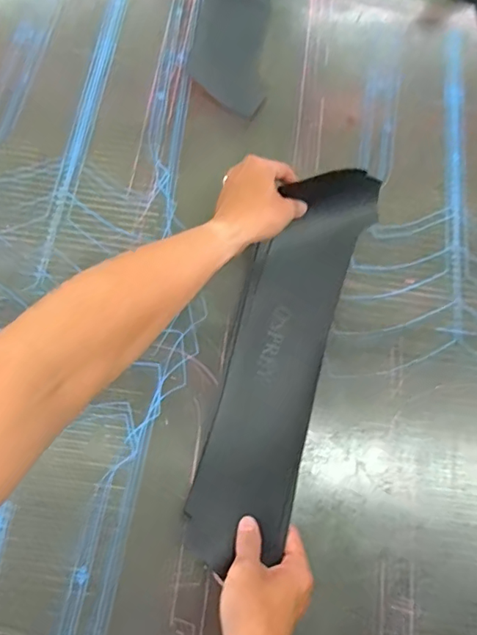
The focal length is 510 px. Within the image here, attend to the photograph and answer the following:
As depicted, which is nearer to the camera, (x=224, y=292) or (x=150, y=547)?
(x=150, y=547)

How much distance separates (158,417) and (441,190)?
46.7 cm

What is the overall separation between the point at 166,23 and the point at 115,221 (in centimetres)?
32.4

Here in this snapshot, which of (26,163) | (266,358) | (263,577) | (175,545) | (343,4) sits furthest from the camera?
(343,4)

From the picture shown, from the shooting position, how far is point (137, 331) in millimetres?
400

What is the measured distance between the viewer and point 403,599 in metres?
0.51

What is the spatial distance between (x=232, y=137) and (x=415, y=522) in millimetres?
517

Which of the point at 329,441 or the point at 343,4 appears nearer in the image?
the point at 329,441

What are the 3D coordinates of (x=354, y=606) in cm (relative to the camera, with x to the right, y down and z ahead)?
(11.6, 29.0, 51.1)

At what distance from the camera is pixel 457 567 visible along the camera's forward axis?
1.720 ft

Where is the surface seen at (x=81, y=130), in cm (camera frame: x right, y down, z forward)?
(-20.9, -24.9, 68.0)

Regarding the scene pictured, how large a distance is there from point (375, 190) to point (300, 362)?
23.7cm

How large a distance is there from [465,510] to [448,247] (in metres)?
0.31

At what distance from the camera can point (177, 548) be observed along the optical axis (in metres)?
0.51

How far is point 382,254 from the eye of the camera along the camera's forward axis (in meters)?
0.64

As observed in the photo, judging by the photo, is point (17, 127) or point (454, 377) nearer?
point (454, 377)

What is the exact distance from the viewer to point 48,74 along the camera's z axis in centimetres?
68.9

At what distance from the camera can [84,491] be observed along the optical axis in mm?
533

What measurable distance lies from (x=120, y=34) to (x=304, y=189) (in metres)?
0.37

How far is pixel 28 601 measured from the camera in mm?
496

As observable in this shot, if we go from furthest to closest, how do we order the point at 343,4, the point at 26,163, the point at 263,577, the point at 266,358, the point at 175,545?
the point at 343,4
the point at 26,163
the point at 266,358
the point at 175,545
the point at 263,577

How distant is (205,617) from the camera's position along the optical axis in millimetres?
495

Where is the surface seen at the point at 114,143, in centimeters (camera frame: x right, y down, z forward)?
(-16.8, -23.5, 68.8)
